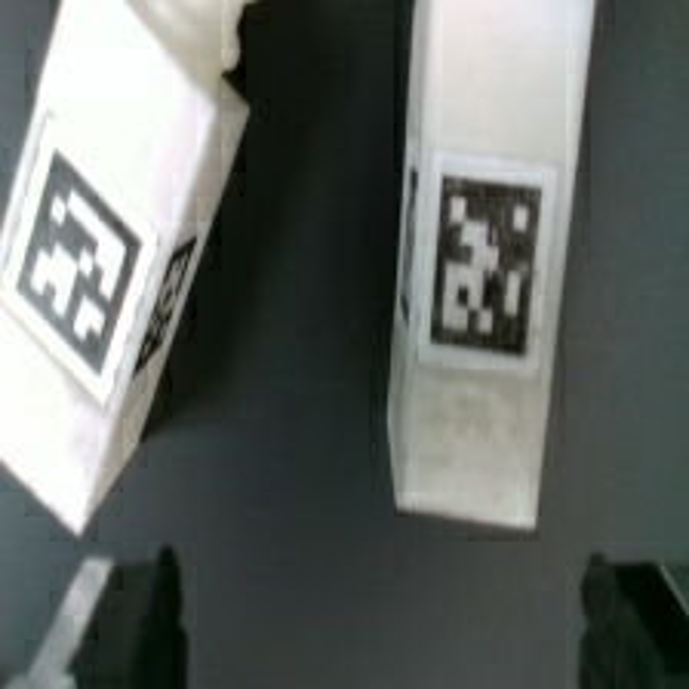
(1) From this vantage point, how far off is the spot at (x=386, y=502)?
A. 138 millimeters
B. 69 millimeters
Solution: A.
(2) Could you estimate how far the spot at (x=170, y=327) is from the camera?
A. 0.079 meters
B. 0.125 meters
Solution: B.
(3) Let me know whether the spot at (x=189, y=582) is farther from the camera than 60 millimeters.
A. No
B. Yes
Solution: B.
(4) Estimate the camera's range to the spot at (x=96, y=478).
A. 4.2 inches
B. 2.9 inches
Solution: A.
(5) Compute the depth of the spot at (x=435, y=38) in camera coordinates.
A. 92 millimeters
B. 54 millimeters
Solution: A.
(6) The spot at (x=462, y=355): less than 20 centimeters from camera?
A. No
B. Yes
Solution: B.
